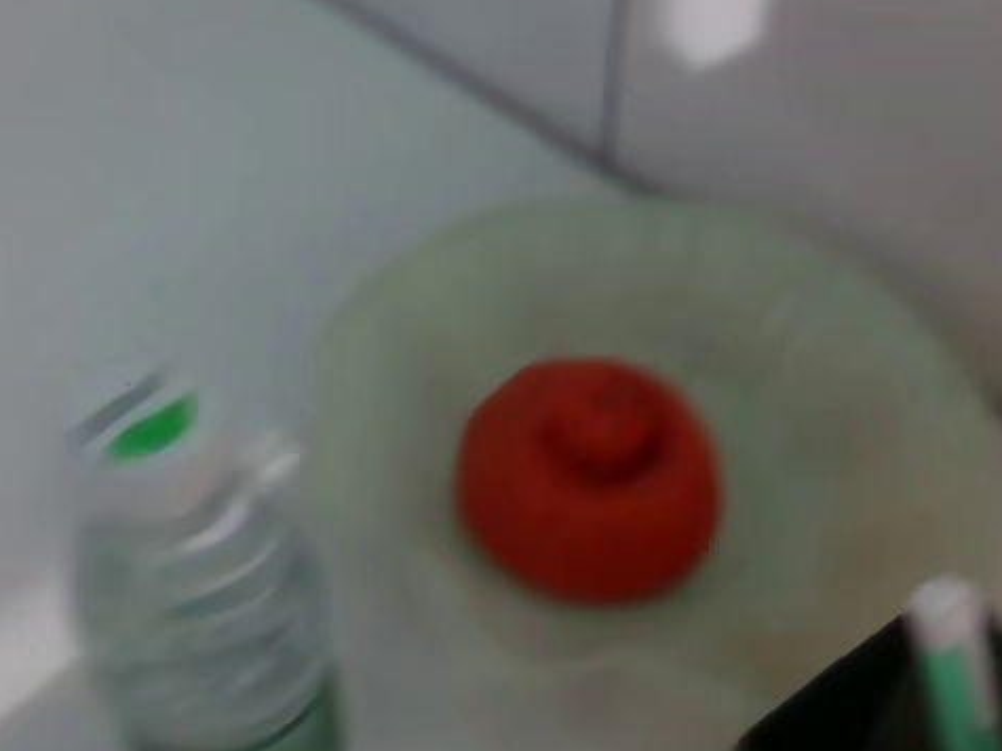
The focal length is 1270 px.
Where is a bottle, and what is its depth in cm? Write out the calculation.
Position in the image: (216, 659)
Endpoints: (81, 628), (320, 585)
Apparent size = √((320 - 81)² + (628 - 585)²) = 243 px
Actual size ≈ 5.4 cm
Distance = focal length · actual size / apparent size = 1270 · 5.4 / 243 = 28.2 cm
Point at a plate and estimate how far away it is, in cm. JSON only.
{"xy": [865, 340], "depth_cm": 44.4}
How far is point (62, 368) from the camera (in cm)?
49.7
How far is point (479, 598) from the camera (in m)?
0.424
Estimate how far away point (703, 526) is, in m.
0.411
